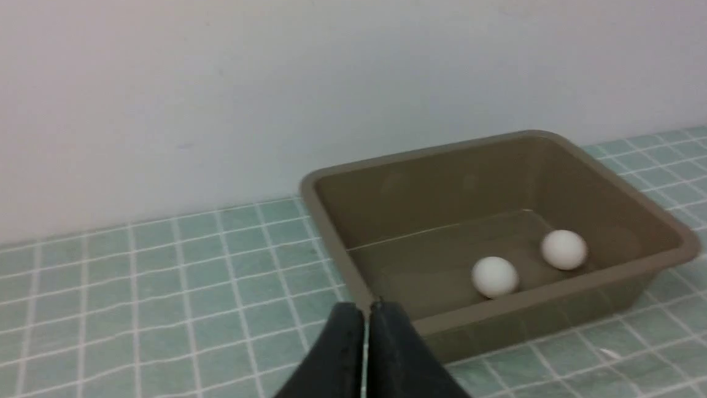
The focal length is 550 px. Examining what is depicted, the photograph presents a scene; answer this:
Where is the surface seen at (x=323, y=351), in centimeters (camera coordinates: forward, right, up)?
(9.2, -0.5, -2.5)

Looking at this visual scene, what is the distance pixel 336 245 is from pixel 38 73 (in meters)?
0.320

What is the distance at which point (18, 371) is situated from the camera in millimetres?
477

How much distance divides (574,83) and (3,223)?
0.695 metres

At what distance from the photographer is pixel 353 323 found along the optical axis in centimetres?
10.2

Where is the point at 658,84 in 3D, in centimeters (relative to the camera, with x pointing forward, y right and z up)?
(76.5, 41.8, 15.7)

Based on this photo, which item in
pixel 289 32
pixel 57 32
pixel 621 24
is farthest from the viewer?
pixel 621 24

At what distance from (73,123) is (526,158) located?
1.567ft

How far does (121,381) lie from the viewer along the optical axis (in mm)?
467

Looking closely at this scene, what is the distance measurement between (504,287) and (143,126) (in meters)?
0.398

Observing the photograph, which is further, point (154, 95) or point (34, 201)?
point (34, 201)

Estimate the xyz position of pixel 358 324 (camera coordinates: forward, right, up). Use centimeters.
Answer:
(10.2, 0.1, -2.3)

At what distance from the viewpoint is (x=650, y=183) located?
73.2cm

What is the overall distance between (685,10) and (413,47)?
0.369 m

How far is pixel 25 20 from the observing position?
0.485 metres

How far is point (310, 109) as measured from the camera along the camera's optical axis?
622mm

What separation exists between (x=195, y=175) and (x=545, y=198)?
1.308 feet

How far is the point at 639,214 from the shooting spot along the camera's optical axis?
20.09 inches

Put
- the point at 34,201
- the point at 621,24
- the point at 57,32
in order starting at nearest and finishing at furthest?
1. the point at 57,32
2. the point at 34,201
3. the point at 621,24

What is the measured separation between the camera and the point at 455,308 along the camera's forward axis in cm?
53.0

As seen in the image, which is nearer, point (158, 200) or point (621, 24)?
point (158, 200)

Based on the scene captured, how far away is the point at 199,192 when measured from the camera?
25.55 inches

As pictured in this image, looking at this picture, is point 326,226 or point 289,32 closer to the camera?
point 326,226
